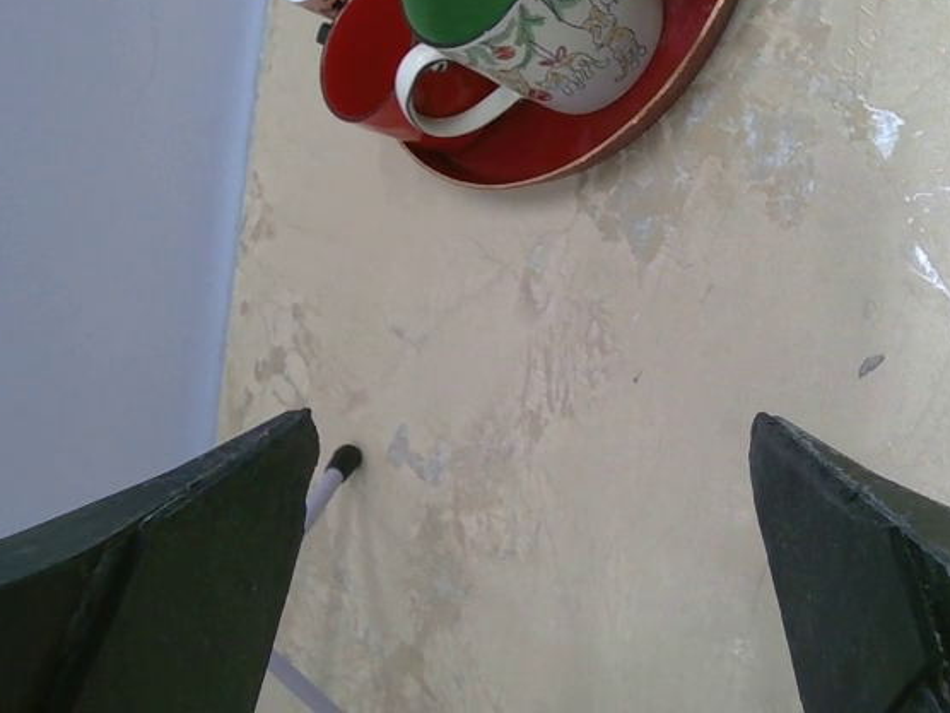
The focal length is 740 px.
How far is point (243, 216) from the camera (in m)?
0.674
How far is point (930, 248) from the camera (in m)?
0.329
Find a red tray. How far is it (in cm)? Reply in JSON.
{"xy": [542, 144], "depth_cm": 46.5}
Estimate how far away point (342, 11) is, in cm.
45.9
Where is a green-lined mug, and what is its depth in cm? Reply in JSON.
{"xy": [532, 2], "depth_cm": 34.5}
